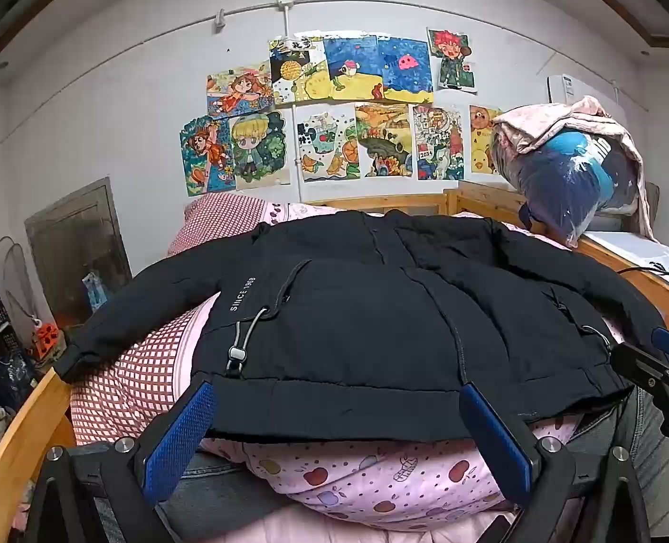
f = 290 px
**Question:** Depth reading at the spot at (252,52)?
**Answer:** 99.7 centimeters.

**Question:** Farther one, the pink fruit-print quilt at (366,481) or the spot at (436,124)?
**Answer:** The spot at (436,124).

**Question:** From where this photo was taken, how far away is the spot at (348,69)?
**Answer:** 108.6 centimeters.

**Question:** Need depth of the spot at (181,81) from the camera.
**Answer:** 99.0 centimeters.

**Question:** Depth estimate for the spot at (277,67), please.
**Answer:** 104.4 centimeters.

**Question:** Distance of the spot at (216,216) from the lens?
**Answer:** 67.3 centimeters.

